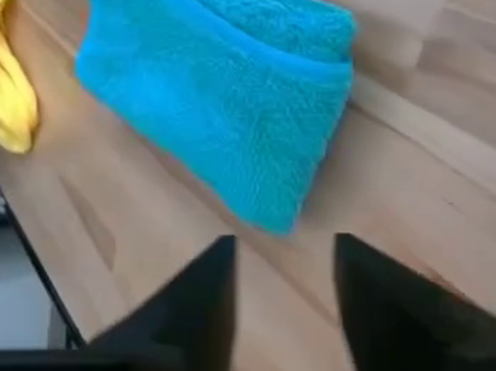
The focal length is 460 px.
<question>How does the arm need to move the fingertips, in the gripper frame, to reach the teal towel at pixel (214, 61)?
(1) left: 2 cm / up: 4 cm / forward: 9 cm
(2) left: 2 cm / down: 4 cm / forward: 9 cm
(3) right: 2 cm / down: 4 cm / forward: 9 cm
(4) right: 2 cm / up: 4 cm / forward: 9 cm</question>
<answer>(1)</answer>
